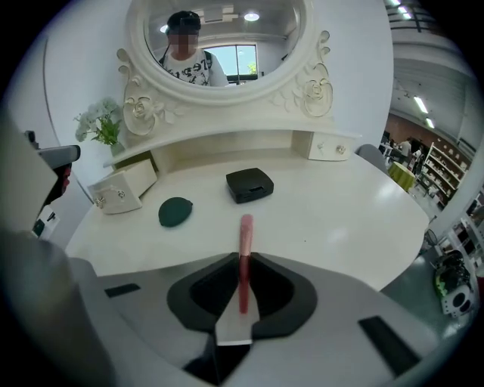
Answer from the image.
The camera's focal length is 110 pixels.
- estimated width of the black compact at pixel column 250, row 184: 7 cm.
